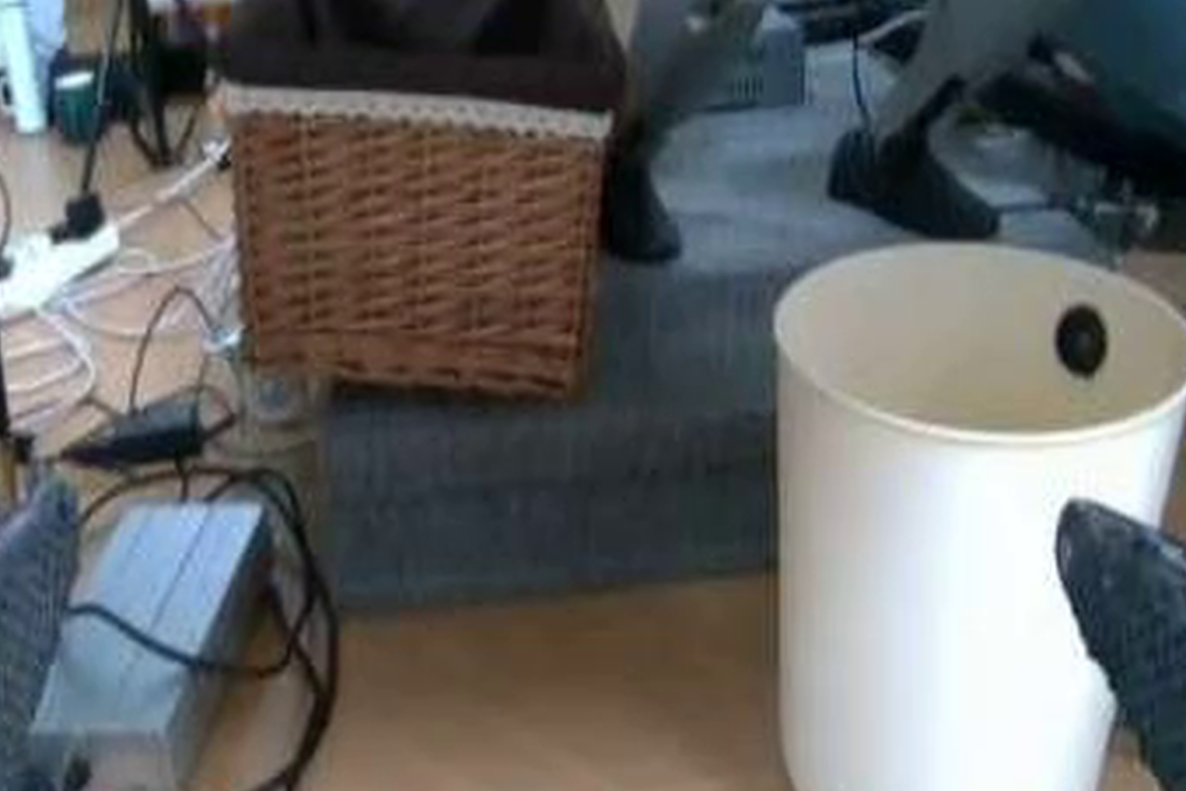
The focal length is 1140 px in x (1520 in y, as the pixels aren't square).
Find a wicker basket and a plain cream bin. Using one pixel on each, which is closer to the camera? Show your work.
Wicker basket: at (411, 225), depth ≈ 92.4 cm
Plain cream bin: at (949, 708), depth ≈ 63.0 cm
Depths: 63.0 < 92.4
Closer to the camera: plain cream bin
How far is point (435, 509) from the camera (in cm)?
95.3
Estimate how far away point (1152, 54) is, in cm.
119.0
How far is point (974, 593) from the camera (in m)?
0.60
